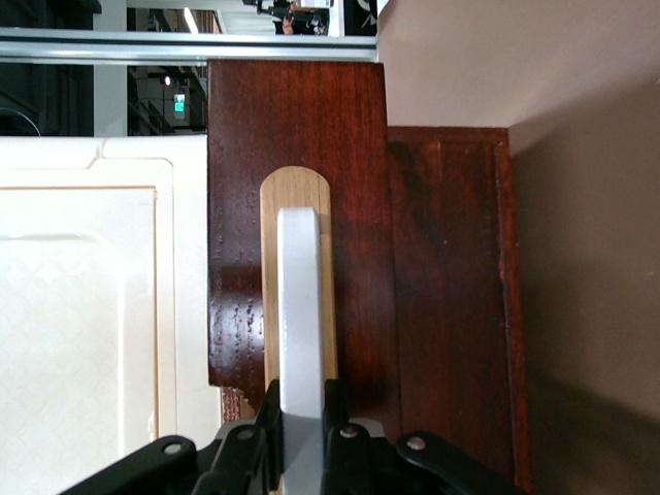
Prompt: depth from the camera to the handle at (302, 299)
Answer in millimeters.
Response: around 131 millimeters

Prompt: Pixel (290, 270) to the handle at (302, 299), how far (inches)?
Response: around 0.4 inches

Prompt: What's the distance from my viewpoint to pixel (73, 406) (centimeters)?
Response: around 25.5 centimeters

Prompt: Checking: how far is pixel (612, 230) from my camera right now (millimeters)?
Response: around 187 millimeters

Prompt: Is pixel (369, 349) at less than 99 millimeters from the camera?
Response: no

